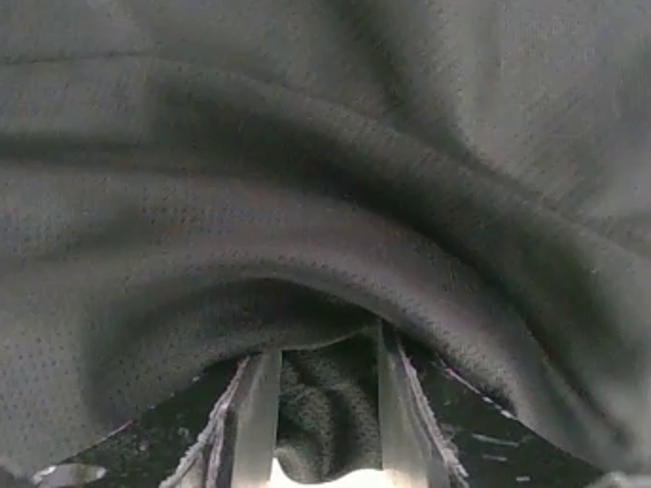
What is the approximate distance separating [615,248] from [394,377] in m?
0.062

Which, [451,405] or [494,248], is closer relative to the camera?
[451,405]

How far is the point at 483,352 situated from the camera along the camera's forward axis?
13.4 centimetres

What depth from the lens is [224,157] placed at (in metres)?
0.138

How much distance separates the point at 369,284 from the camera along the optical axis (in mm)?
132

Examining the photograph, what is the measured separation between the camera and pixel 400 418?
10.8 centimetres

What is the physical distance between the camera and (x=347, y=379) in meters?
0.152

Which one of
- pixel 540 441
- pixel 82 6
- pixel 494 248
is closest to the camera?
pixel 540 441

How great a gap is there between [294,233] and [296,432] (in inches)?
1.82

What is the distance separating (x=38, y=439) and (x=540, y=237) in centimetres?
10.3

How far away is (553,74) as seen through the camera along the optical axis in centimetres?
14.1

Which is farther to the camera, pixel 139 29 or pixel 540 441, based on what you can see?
pixel 139 29

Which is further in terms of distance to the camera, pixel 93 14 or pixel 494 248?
pixel 494 248

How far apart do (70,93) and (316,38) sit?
44mm

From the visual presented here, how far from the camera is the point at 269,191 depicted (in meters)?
0.139

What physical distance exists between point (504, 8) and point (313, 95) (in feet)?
0.127

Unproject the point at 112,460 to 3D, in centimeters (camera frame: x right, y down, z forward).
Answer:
(-2.3, 2.3, 7.9)

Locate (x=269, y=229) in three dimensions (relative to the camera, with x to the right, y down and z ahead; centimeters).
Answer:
(-1.0, -0.3, 13.6)

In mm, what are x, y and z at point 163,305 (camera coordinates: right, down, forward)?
(-30, 11, 138)

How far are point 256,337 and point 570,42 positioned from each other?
0.264 feet

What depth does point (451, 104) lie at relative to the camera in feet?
0.450

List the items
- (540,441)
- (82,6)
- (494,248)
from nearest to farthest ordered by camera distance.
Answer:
(540,441)
(82,6)
(494,248)

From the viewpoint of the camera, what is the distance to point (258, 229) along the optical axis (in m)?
0.136
